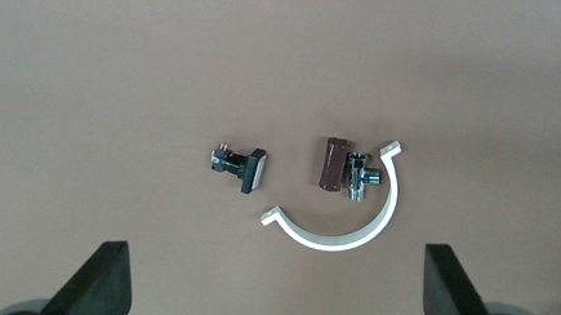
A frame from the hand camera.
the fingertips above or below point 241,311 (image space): Above
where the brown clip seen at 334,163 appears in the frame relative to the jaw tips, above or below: Above
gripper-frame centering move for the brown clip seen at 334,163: Right: 4.1 cm and down: 7.4 cm
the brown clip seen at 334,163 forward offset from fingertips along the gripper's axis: 44.0 cm
